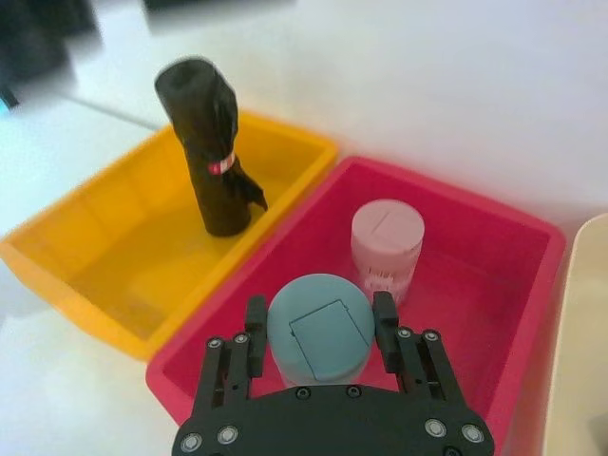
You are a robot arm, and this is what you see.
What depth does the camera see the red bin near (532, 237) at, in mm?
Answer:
273 mm
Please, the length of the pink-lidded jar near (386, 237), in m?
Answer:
0.07 m
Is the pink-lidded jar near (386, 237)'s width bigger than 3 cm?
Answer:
Yes
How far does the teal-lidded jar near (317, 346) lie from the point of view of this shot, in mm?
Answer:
157 mm
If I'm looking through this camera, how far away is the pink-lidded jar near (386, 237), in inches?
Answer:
10 in
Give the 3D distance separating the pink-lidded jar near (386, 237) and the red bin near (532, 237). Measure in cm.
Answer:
11 cm
